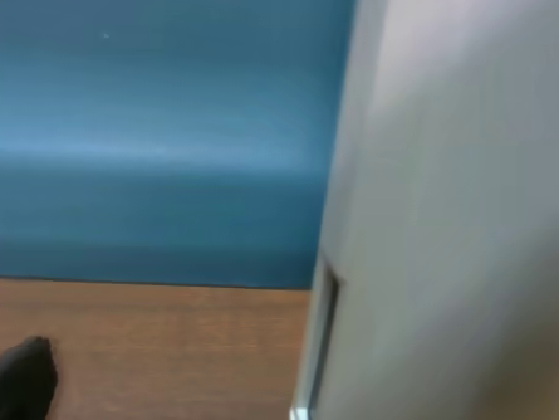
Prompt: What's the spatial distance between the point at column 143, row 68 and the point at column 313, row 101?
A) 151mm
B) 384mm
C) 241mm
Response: A

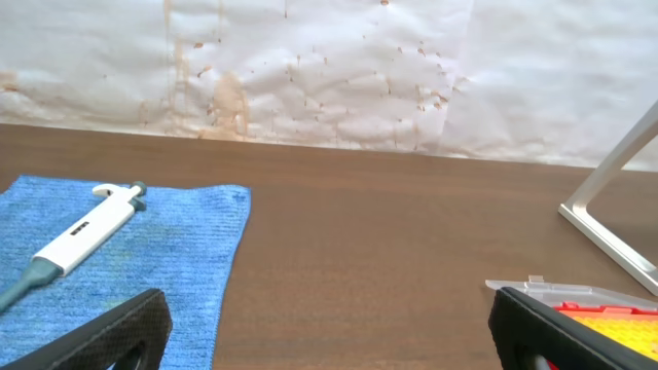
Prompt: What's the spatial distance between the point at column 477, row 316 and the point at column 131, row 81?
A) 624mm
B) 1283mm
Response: A

